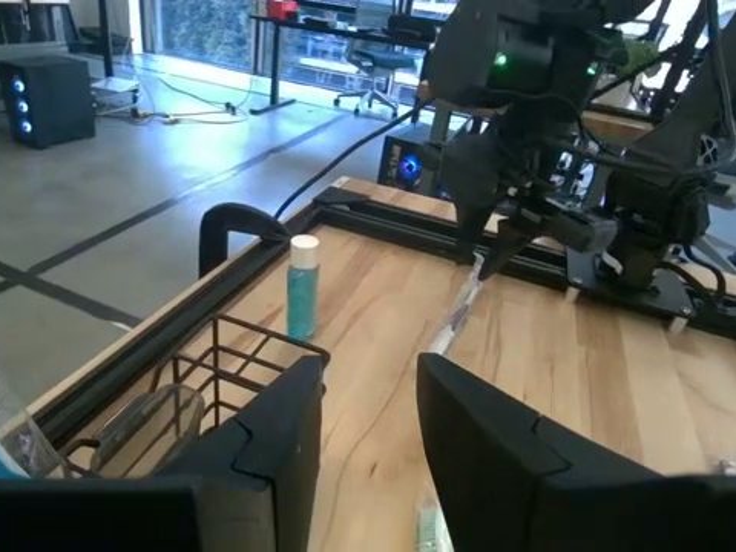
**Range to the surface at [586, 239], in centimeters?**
38.3cm

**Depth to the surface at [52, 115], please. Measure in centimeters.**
305.5cm

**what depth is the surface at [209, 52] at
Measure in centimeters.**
486.9cm

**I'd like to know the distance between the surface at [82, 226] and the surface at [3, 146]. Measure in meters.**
1.348m

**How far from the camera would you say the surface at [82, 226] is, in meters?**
2.284m

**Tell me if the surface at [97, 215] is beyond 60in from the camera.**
yes

